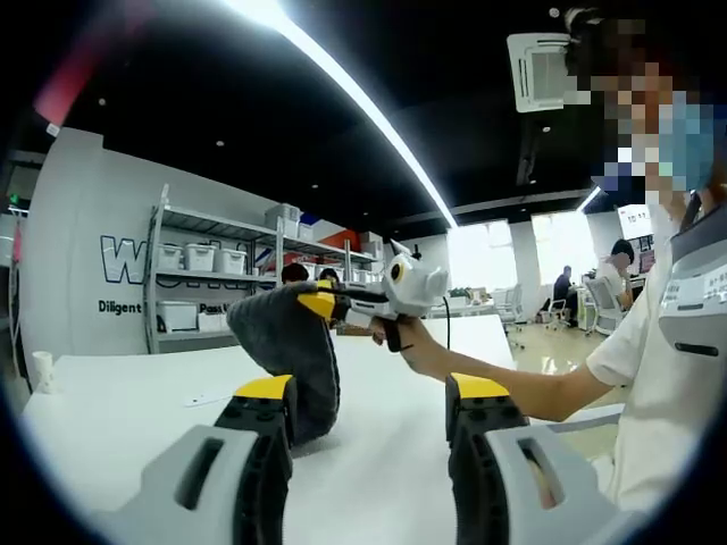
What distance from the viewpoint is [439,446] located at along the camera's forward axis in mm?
256

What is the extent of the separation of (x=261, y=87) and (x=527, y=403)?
9.211 feet

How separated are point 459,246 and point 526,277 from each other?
2.086 metres

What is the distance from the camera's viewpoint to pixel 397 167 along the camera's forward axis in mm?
3671

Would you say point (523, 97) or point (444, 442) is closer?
point (444, 442)

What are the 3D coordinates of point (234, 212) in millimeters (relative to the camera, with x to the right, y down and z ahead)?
(-1894, -848, 2967)

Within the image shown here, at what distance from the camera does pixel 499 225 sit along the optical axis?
579.1 centimetres

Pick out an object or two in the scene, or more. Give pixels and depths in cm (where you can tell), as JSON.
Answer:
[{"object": "white table", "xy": [125, 414]}, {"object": "white cup", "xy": [42, 368]}, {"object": "dark grey towel", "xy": [290, 346], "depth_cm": 30.6}]

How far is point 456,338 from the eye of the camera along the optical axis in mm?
1042

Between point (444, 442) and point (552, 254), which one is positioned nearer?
point (444, 442)

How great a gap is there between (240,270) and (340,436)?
7.829ft

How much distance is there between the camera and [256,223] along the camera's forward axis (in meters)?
3.308

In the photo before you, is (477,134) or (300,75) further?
(477,134)

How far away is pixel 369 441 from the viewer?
292 millimetres

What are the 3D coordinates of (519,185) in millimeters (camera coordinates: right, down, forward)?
(3409, -1947, 4336)

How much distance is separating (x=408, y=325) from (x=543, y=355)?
3.700 meters

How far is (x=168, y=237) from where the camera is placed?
78.75 inches

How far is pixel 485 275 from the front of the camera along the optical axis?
5.809 metres
